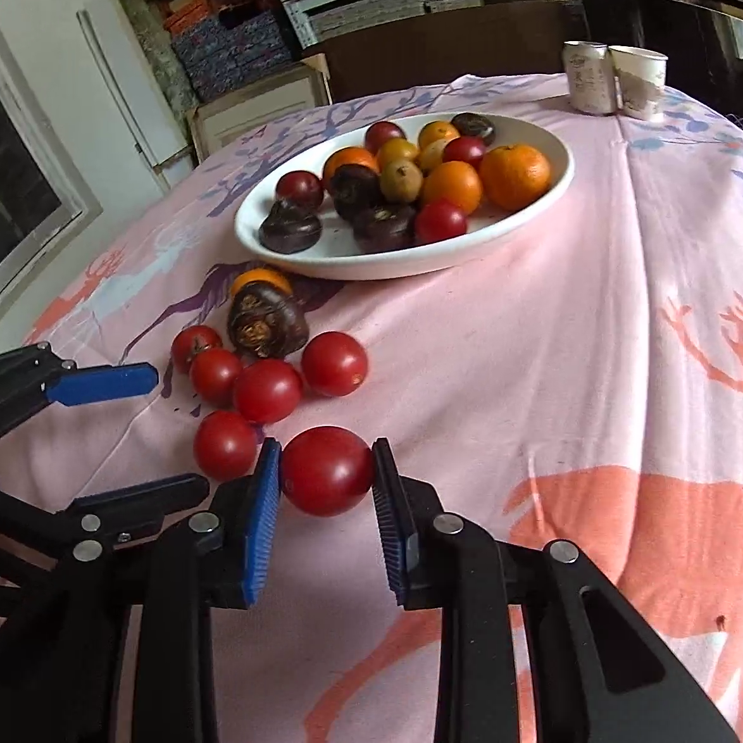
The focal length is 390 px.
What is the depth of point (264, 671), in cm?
9.8
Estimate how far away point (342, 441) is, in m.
0.117
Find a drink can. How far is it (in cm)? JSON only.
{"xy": [589, 77], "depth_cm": 28.2}
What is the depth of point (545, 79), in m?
0.432
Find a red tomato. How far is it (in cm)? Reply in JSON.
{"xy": [326, 469], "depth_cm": 11.1}
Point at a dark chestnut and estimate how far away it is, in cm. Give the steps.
Pixel: (266, 319)
Edges: (228, 319), (305, 319)
Apparent size = 305 − 228 = 77 px
Real size ≈ 4.0 cm
Depth = focal length × real size / apparent size = 390 × 4.0 / 77 = 20.3 cm
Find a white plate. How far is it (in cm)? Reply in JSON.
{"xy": [479, 240], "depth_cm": 16.9}
